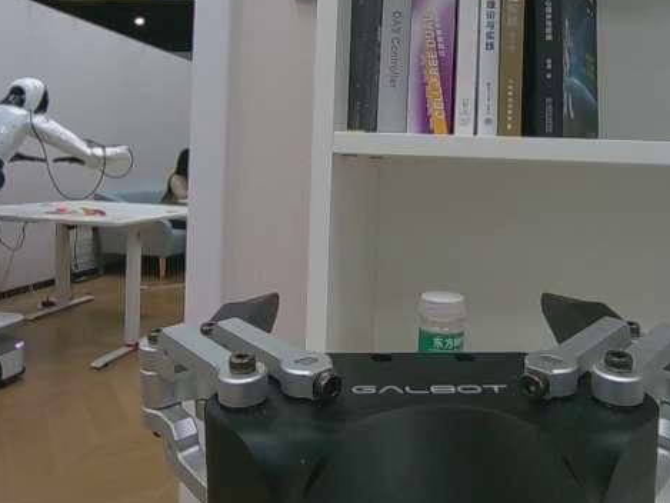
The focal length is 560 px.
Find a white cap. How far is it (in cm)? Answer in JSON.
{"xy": [445, 306], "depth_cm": 48.4}
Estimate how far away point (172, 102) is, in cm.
612.0
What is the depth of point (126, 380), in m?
2.653
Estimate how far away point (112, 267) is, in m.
5.152
